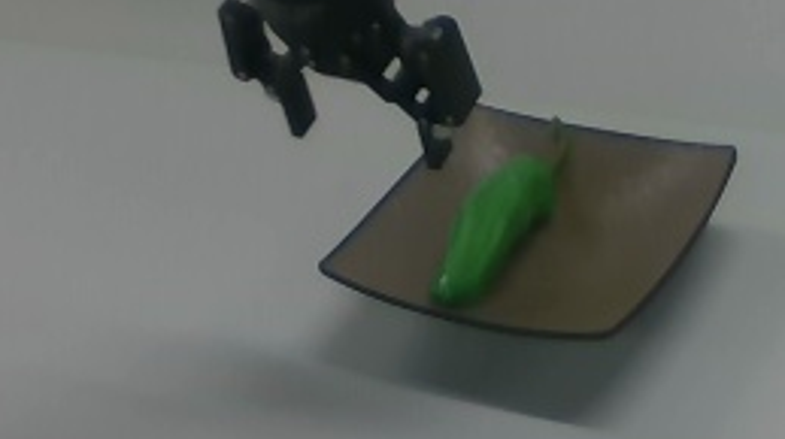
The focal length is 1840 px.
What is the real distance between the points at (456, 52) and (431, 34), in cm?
2.1
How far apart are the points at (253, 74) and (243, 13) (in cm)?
4.6
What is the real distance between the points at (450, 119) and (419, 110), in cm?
2.0
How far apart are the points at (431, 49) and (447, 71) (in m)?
0.02
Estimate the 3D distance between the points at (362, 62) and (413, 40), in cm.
3.4
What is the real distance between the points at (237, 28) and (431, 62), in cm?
12.5
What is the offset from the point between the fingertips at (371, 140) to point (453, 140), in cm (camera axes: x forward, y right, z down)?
-3.2, 4.8, 0.1
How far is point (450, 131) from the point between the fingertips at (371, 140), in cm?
6.1
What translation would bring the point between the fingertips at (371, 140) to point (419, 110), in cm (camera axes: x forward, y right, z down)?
-6.5, 2.9, -1.5
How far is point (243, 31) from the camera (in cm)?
103.5
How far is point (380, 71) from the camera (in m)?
1.01
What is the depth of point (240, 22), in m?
1.03
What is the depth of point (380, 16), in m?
0.98
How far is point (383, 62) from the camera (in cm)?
99.9
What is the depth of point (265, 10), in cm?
97.5
